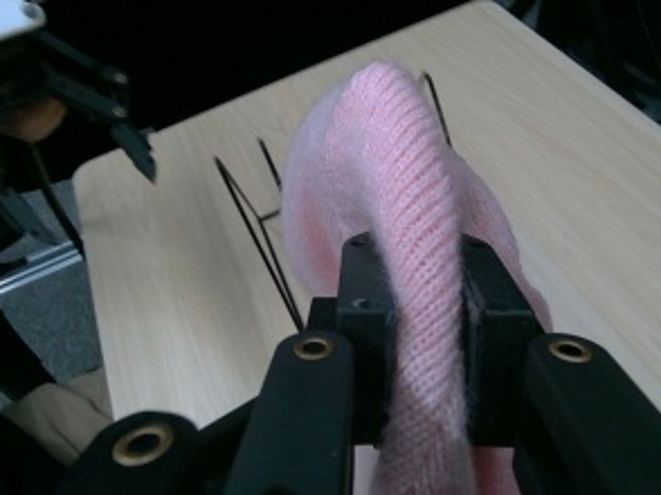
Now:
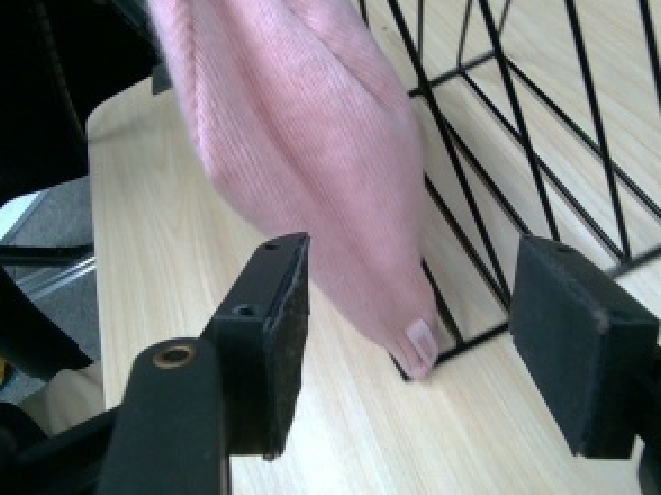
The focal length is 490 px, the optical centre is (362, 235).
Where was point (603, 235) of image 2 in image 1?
hidden
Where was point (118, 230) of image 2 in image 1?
[110, 273]
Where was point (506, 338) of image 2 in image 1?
hidden
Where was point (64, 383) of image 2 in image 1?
[46, 393]
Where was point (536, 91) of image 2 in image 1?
hidden
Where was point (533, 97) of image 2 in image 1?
hidden
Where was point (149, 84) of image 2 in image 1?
[129, 152]
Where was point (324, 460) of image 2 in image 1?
hidden
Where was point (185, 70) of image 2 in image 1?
moved
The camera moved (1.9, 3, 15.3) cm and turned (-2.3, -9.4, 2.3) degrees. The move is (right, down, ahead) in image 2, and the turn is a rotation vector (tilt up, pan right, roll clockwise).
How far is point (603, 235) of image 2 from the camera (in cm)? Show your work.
Match in image 1: hidden, so can't triangulate
Depth by eye ≈ 25.4 cm
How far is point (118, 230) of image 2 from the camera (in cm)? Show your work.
Match in image 1: (110, 273)
Lens distortion: small
Corrected for the turn = (110, 273) rotated by (2.3, 9.4, -2.3) degrees = (206, 259)
Parallax in x = 206 − 118 = 88 px
Pixels from centre = 206 − 362 = -156 px
Depth = (focal length × move right − pixels from centre × move ahead) ÷ parallax = (490 × 1.9 − (-156) × 15.3) ÷ 88 = (931 − (-2386.8)) ÷ 88 = 3317.8 ÷ 88 = 37.7 cm
